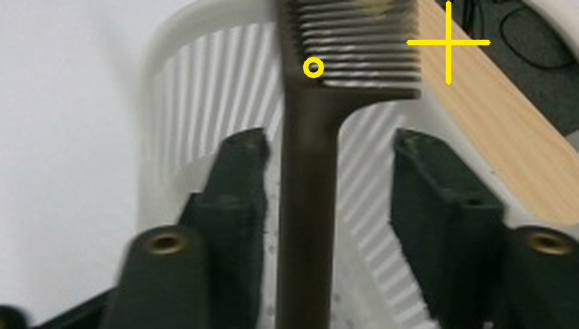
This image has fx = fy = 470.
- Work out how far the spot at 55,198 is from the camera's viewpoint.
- 7.8 inches
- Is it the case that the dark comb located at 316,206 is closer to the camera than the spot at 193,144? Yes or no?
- yes
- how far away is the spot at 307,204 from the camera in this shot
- 3.8 inches
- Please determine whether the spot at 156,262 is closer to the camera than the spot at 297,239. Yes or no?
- yes
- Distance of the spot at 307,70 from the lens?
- 3.7 inches
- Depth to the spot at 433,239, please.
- 3.2 inches
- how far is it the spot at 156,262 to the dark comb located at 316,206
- 1.6 inches
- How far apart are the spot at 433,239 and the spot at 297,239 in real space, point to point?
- 1.2 inches
